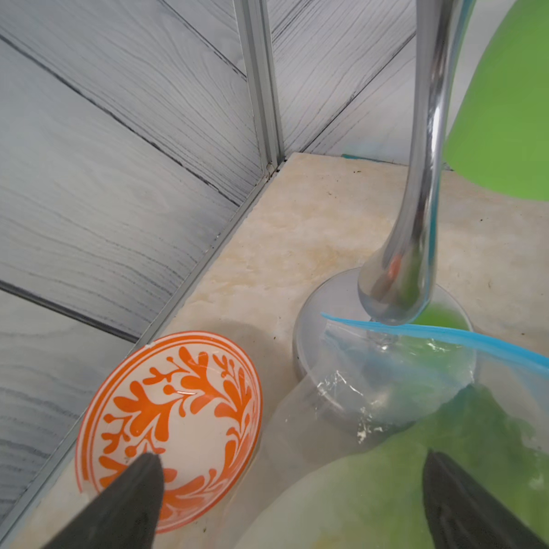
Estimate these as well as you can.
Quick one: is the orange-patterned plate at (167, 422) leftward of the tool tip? Yes
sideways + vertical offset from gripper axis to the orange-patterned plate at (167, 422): 8.4 cm left; 9.1 cm down
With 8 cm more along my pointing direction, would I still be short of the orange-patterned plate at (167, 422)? Yes
